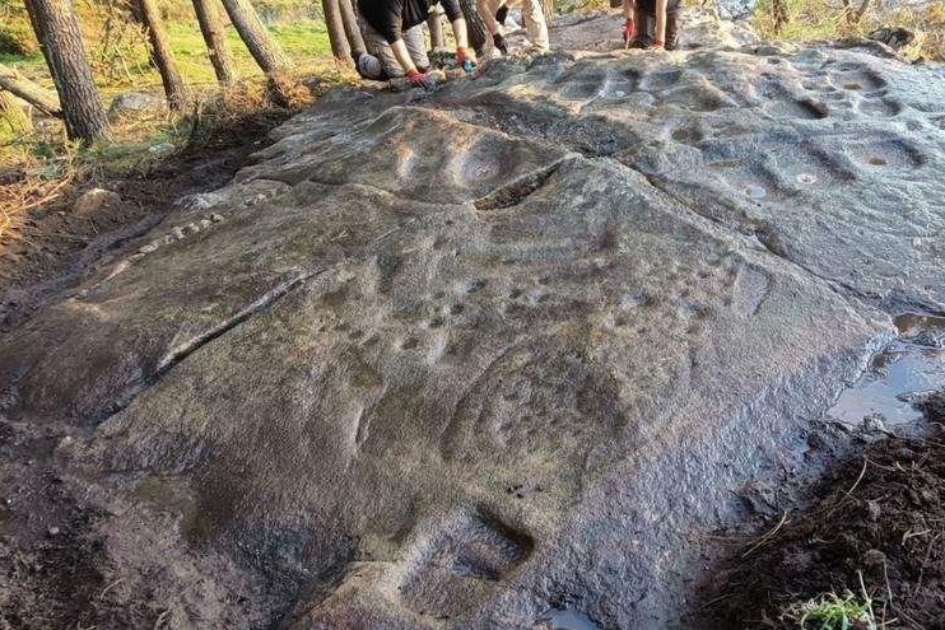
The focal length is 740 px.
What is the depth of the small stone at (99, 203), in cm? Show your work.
Edges: (72, 212), (117, 193)
Physical span ~ 32.3 cm
Span in pixels = sqrt((117 - 72)**2 + (212 - 193)**2) = 49 px
Depth = focal length * physical span / span in pixels = 740 * 32.3 / 49 = 487.8 cm
